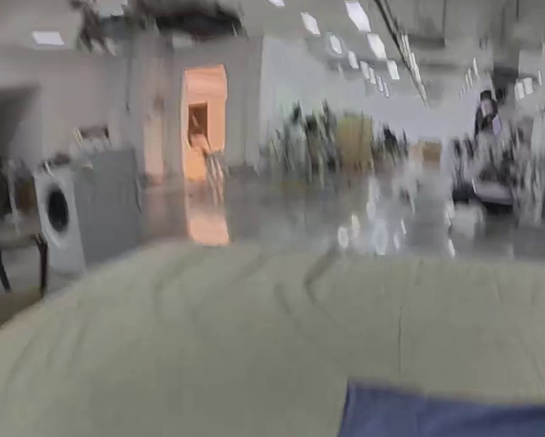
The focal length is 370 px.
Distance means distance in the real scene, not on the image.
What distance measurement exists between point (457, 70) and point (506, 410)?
7.423 m

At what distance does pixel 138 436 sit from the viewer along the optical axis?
380 mm

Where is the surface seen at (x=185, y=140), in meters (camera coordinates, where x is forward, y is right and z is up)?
(7.601, -1.824, 1.612)

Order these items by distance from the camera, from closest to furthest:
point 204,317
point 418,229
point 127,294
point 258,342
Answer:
point 258,342 → point 204,317 → point 127,294 → point 418,229

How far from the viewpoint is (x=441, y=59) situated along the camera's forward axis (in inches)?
251.86

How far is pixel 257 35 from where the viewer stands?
6.959 meters

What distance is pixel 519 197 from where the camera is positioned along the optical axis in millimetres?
3367

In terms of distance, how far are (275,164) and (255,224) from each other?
3.620m

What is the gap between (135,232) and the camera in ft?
8.794

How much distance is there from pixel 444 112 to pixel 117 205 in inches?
240.87

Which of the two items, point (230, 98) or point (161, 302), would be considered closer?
point (161, 302)

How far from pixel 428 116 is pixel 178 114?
16.200 feet

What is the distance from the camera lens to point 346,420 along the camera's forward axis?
366mm

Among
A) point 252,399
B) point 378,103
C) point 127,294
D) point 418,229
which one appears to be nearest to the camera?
point 252,399

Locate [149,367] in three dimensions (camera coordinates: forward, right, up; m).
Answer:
(0.526, -0.200, -0.207)

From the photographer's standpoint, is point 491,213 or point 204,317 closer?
point 204,317

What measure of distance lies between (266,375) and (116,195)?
2337 millimetres

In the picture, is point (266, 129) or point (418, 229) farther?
point (266, 129)

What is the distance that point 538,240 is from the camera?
2630mm

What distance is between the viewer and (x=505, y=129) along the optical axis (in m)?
3.319

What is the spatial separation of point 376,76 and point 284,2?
2500 millimetres

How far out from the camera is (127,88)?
7.241 m

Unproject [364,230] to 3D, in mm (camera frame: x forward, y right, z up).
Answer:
(3154, 791, -95)
